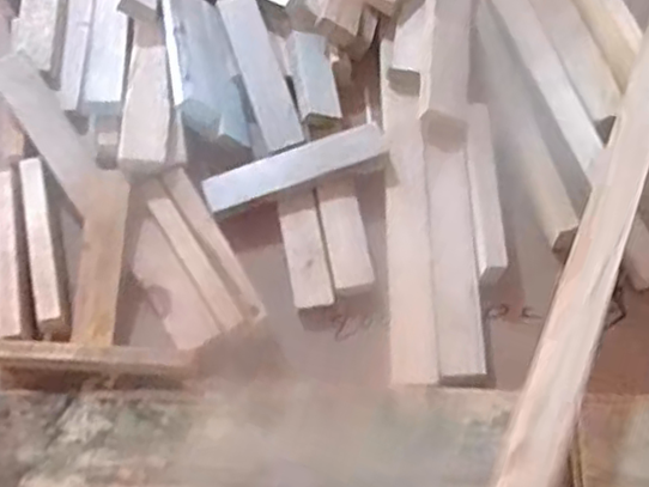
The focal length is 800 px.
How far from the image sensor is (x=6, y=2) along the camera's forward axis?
31.39 inches

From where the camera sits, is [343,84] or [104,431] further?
[343,84]

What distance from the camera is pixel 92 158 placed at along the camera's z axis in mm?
703

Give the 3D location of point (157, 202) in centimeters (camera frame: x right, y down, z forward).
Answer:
(-14.0, -3.4, 66.9)

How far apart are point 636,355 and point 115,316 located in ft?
1.39

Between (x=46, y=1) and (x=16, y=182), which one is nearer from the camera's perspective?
(x=16, y=182)

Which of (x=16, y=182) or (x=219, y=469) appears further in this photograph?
(x=16, y=182)

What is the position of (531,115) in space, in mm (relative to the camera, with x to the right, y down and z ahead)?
(181, -112, 696)

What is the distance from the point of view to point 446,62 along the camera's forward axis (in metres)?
0.71

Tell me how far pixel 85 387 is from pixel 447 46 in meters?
0.43

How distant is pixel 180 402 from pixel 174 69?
29.0cm

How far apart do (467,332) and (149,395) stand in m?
0.25

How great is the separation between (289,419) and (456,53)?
14.16 inches

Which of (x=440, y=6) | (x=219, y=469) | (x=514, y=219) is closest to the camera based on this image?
(x=219, y=469)

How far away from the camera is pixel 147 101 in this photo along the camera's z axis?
2.267 feet

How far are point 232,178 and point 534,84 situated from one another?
11.10 inches

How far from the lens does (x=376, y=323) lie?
63.7cm

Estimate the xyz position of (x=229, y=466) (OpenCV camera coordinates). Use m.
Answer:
(-0.070, 0.165, 0.584)

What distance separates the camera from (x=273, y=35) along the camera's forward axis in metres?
0.73

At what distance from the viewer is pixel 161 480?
0.58 m

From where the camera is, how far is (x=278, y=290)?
25.54 inches

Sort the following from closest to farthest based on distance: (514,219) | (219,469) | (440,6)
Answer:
(219,469)
(514,219)
(440,6)

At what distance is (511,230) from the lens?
0.65 metres
